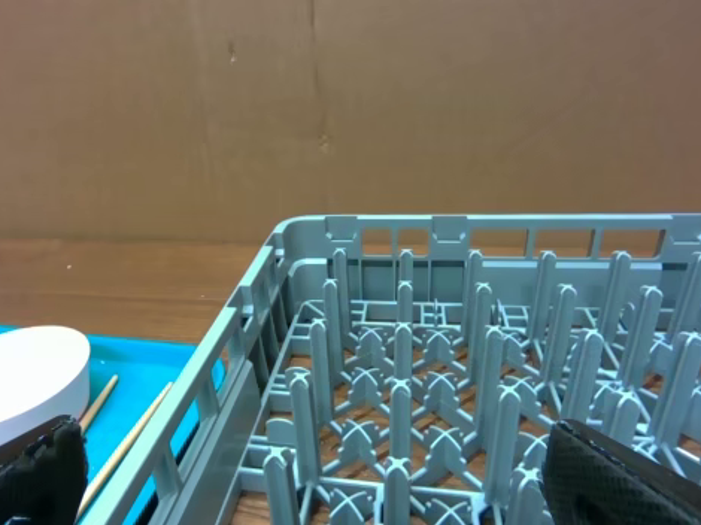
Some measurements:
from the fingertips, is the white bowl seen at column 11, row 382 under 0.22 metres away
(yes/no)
no
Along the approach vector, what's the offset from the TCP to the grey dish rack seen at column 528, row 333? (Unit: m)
0.274 metres
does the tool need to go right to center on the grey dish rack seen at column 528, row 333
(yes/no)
yes
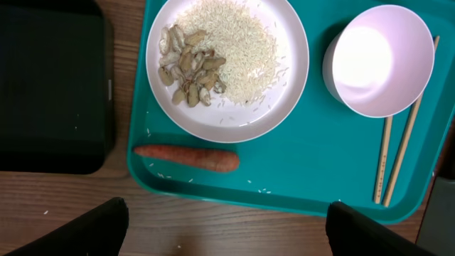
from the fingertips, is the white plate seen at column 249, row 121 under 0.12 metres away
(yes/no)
no
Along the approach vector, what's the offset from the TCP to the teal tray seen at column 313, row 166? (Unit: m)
0.193 metres
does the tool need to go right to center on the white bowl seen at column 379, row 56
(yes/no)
yes
